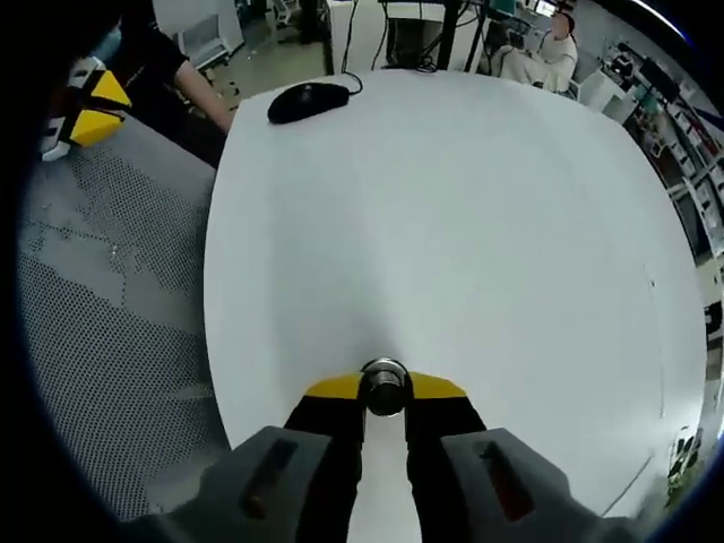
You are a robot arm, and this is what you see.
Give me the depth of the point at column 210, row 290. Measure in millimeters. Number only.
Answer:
182
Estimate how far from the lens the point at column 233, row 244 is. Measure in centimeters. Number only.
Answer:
19.8
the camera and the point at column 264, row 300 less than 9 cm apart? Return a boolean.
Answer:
False
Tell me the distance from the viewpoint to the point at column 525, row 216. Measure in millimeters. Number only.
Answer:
212
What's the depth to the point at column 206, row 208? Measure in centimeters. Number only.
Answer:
22.8
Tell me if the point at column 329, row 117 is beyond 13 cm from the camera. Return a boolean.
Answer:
True
